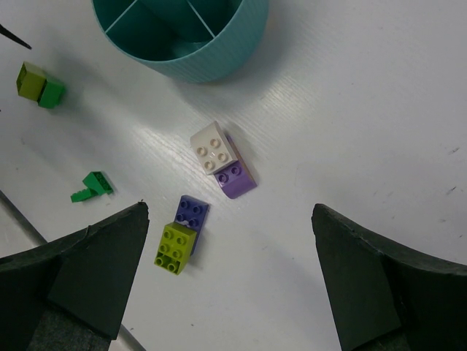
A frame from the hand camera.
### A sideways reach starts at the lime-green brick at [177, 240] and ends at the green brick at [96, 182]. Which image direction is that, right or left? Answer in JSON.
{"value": "left"}

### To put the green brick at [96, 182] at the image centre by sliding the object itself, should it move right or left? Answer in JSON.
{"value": "right"}

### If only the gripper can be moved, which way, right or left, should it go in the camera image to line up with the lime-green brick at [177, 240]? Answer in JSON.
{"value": "left"}

